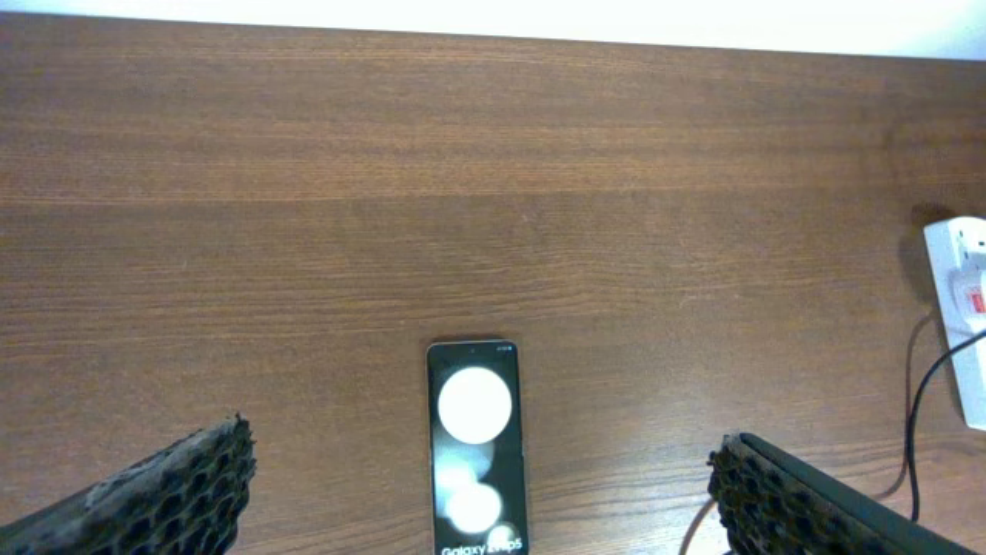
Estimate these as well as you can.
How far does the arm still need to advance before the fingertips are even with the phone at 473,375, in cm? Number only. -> 24.1
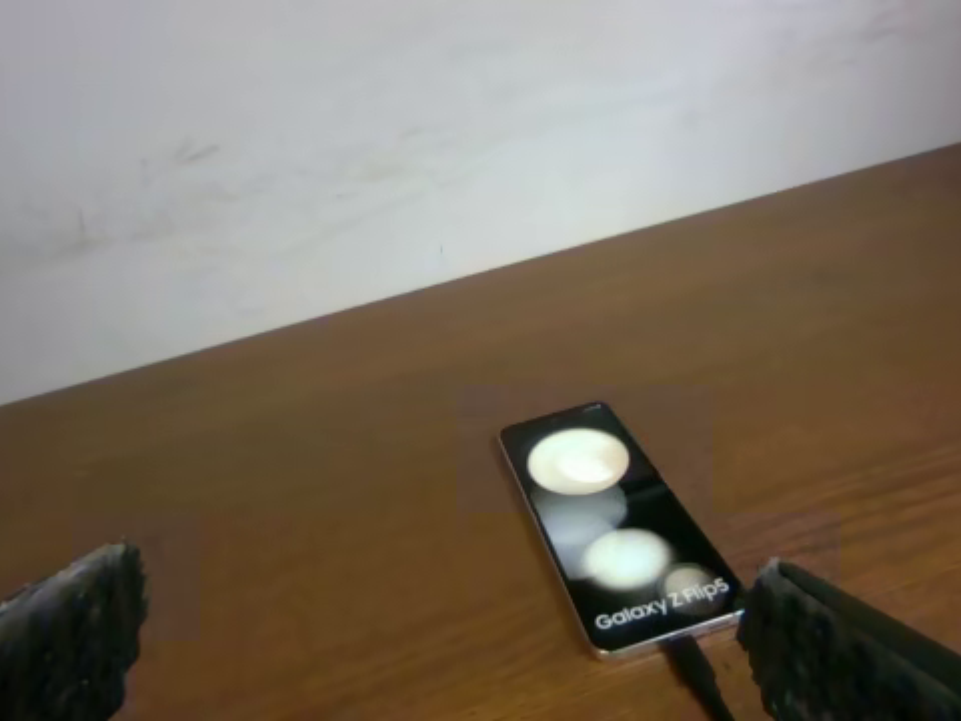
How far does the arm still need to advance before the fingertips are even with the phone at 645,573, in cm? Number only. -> 14.8
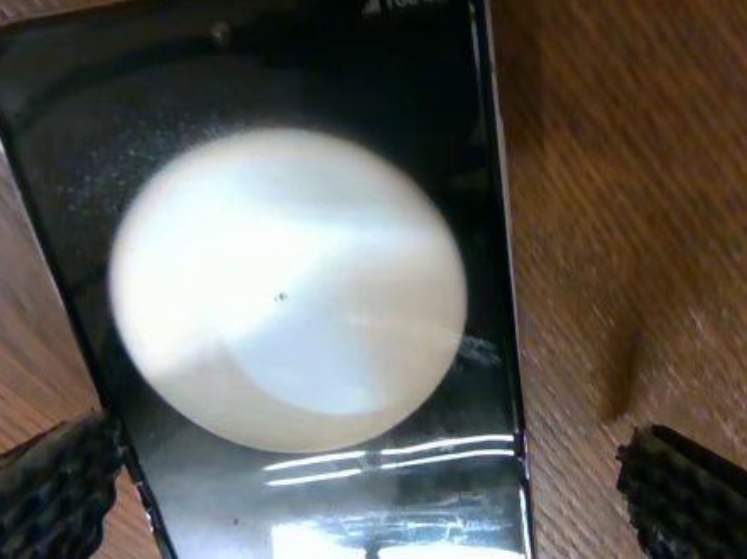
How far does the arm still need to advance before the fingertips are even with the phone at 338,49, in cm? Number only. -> 1.2
